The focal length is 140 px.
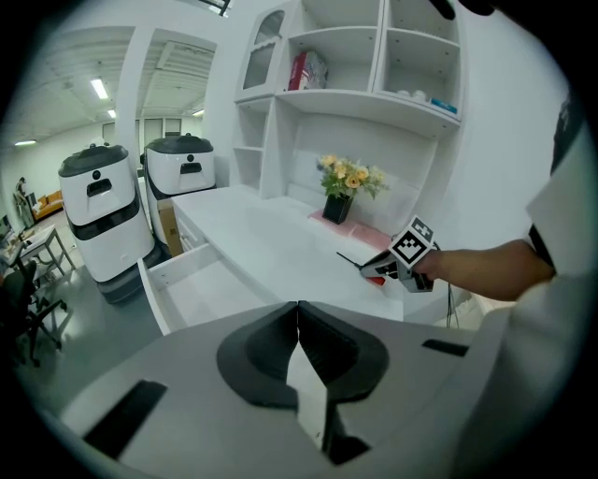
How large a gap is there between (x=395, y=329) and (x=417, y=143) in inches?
30.08

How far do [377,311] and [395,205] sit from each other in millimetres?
532

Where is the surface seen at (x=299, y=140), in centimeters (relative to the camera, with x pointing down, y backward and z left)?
(-55.8, -73.4, -1.0)

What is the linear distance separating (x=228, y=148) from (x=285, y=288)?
126.7 cm

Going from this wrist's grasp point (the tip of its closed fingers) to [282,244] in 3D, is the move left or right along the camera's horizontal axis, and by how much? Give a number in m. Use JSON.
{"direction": "left", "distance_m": 0.055}

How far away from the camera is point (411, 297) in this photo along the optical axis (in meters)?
0.683

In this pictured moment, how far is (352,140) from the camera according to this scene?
1.944 feet

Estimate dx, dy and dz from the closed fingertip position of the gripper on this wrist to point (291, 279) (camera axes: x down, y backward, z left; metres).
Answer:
(0.050, -0.217, 0.022)

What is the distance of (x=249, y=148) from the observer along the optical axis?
646mm

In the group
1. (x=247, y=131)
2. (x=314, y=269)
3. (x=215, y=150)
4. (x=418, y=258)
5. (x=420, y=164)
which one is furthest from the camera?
(x=215, y=150)

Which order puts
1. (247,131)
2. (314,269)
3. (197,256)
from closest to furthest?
1. (314,269)
2. (197,256)
3. (247,131)

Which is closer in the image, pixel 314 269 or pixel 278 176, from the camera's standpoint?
pixel 314 269

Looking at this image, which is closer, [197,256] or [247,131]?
[197,256]

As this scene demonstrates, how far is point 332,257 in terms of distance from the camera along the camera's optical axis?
1.394 ft

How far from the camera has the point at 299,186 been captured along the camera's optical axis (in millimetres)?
825

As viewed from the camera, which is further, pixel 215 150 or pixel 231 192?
pixel 215 150

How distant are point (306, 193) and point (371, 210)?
379 mm

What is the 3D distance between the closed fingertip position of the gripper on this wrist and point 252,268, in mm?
249

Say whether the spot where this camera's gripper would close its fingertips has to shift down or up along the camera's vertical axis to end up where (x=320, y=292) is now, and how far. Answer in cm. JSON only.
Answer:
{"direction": "down", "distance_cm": 7.7}

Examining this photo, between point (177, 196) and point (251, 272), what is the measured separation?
0.653 m

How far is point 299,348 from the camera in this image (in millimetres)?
295

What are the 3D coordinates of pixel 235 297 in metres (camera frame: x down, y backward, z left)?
(0.184, -0.379, 0.183)

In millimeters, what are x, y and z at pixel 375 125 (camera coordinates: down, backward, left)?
(-515, -509, -361)

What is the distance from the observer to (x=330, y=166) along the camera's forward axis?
45.4cm

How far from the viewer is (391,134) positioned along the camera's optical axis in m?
0.489

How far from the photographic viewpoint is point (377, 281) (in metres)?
0.358

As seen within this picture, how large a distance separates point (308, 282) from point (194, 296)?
1.111 ft
